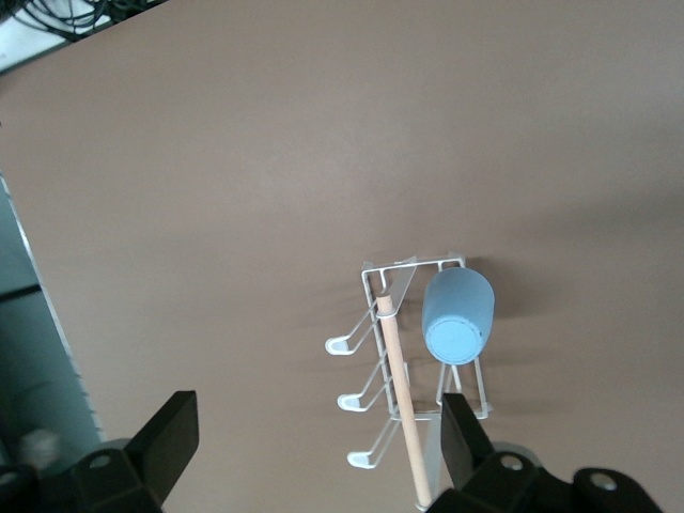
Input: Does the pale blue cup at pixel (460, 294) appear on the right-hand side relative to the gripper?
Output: yep
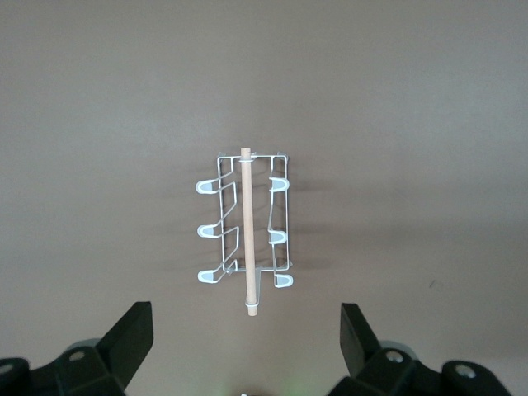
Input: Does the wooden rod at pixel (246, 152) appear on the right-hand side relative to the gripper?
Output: nope
